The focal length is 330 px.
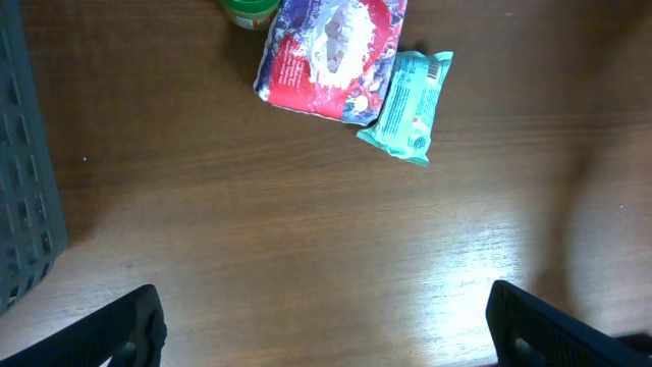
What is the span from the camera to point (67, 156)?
35.0cm

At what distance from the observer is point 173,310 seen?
1.279 feet

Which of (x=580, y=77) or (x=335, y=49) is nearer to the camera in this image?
(x=335, y=49)

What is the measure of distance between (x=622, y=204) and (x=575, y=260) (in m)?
0.101

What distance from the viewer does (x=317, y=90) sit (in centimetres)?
31.1

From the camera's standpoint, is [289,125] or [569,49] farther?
[569,49]

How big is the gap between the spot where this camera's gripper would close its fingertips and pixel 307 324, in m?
0.352

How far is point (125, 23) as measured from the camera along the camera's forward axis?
33.7cm

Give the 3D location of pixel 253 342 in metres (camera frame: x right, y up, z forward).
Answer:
(-0.093, -0.196, 0.410)

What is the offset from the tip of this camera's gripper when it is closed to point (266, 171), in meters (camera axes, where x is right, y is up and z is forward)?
(-0.070, 0.048, 0.285)

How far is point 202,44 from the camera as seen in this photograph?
35.0 cm

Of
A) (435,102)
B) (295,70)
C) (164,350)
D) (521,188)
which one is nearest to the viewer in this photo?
(295,70)

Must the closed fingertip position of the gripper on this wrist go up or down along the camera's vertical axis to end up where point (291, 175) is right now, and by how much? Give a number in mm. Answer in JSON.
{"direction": "up", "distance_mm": 43}

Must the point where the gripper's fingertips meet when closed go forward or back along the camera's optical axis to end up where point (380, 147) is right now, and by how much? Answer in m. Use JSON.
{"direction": "forward", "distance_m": 0.277}

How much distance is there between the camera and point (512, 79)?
0.401 meters

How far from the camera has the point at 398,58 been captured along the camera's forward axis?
35.0 centimetres

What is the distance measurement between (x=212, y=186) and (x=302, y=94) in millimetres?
151

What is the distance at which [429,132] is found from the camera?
36.4cm

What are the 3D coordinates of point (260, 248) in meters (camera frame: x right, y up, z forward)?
(-0.080, -0.076, 0.393)

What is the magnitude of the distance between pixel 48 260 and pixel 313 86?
30.8 centimetres

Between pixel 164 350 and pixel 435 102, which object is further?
pixel 164 350

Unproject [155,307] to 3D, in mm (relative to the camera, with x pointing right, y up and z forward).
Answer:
(-49, -35, 92)

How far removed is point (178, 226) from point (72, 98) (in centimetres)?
17.2

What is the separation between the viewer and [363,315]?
0.425 m

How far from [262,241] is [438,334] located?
0.886 ft

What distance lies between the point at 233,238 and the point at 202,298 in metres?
0.083

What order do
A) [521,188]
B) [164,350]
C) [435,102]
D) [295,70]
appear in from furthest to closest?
[521,188]
[164,350]
[435,102]
[295,70]
